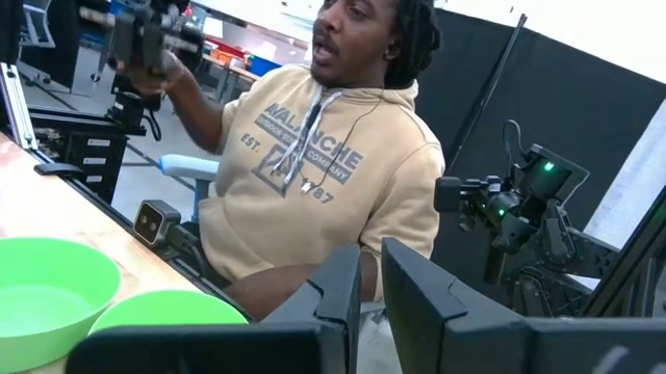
<question>Need depth of the tan hoodie at (311,178) from the camera. Measure in centimeters. Round it.</question>
<answer>50 centimetres</answer>
<question>left or right of the gripper, the tan hoodie at (311,178)?</question>
<answer>Left</answer>
